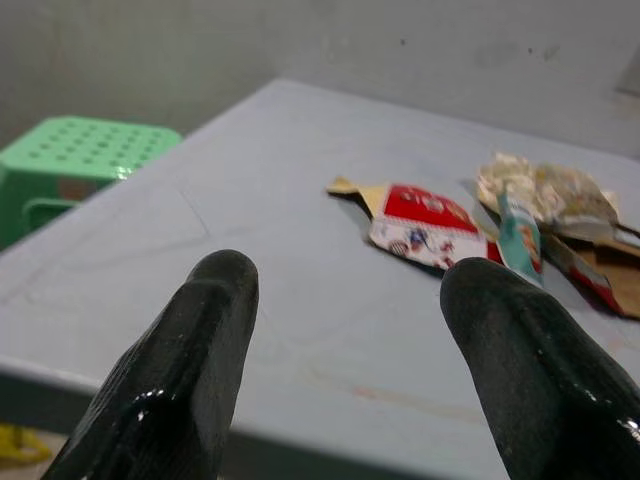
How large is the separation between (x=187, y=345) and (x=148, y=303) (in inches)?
6.96

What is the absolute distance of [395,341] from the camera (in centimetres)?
23.3

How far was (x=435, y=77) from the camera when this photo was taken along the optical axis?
882 mm

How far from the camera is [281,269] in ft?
0.893

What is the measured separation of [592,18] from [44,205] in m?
1.107

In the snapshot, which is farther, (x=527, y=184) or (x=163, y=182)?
(x=527, y=184)

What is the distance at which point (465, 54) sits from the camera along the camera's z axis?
0.869 m

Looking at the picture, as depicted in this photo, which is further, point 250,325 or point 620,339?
point 620,339

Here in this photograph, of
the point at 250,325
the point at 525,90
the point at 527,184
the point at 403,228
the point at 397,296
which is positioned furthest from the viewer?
the point at 525,90

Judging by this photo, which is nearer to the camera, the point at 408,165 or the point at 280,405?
the point at 280,405

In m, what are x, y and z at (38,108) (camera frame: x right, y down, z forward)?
(-0.661, -0.300, 0.936)

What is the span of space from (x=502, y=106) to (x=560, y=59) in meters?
0.147

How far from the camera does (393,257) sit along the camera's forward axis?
31.2 cm

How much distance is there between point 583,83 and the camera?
0.876m

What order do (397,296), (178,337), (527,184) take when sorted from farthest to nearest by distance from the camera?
(527,184)
(397,296)
(178,337)

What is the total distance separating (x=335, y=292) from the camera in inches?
10.32

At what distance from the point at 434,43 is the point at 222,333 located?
93.8 cm

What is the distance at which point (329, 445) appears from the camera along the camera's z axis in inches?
6.74

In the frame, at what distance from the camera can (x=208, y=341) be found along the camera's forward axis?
64mm

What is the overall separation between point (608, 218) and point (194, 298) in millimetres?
486

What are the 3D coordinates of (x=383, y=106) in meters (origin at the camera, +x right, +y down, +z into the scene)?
(0.127, -0.280, 0.863)

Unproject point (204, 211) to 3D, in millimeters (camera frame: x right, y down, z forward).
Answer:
(-93, -21, 317)

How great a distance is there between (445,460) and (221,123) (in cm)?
46.6
